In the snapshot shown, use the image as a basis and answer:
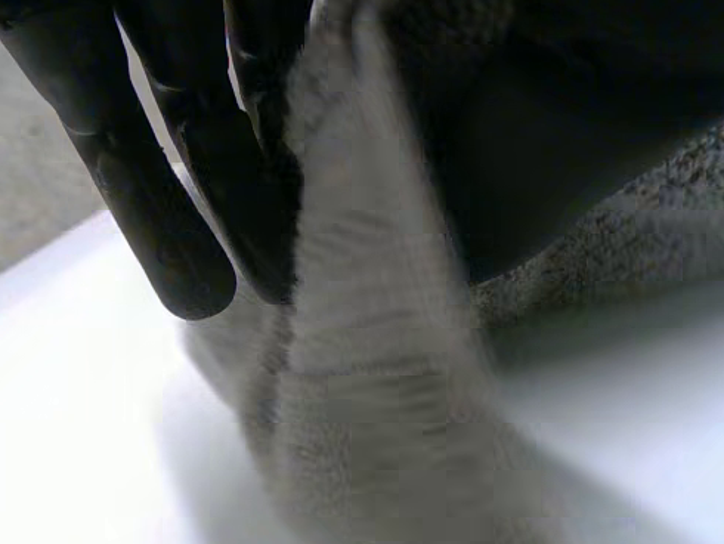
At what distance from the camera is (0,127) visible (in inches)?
22.46

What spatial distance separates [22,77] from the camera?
572 millimetres

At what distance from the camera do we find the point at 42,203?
603mm

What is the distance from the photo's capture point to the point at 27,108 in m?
0.579

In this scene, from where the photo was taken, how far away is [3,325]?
1.511ft
